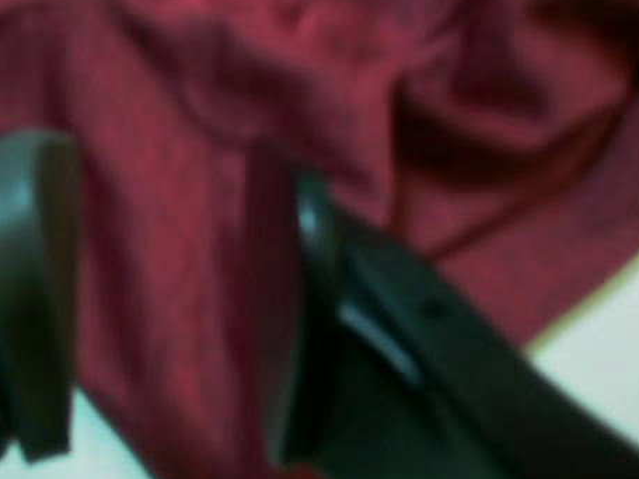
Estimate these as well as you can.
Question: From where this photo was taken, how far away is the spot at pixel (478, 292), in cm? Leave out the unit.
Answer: 17.8

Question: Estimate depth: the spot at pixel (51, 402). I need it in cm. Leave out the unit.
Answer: 8.3

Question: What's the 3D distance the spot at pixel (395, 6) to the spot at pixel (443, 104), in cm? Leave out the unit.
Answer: 2.5

